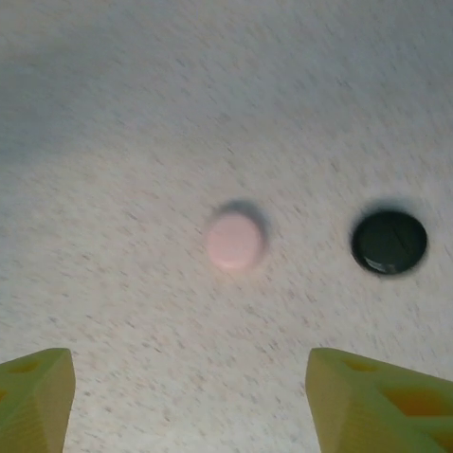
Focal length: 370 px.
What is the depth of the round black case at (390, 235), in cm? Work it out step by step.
Real size: about 4.6 cm
Edges: (378, 273), (399, 210)
Size in the image = sqrt((399 - 378)^2 + (273 - 210)^2) = 66 px
Depth = focal length * real size / size in the image = 370 * 4.6 / 66 = 25.8 cm
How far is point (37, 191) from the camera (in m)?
0.38
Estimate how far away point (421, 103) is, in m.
0.28
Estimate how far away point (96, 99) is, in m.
0.38
